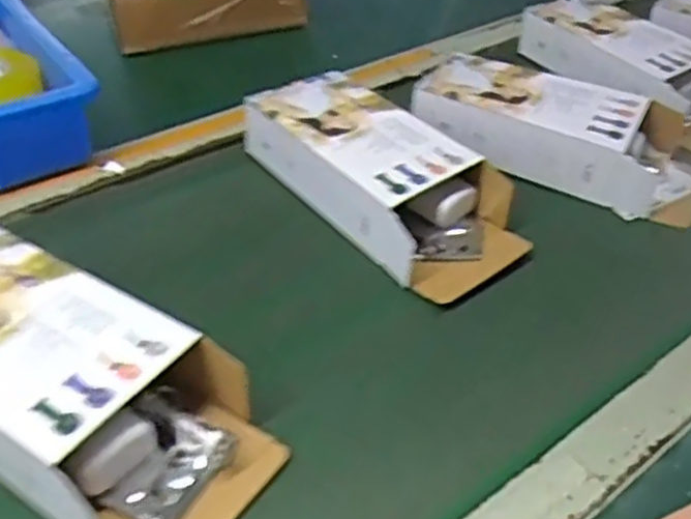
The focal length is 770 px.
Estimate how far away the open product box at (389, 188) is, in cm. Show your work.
Endpoints: (280, 86), (500, 272)
Actual span ≈ 23.2 cm
Apparent span = √((500 - 280)² + (272 - 86)²) = 288 px
Depth = focal length × actual span / apparent span = 770 × 23.2 / 288 = 62.0 cm
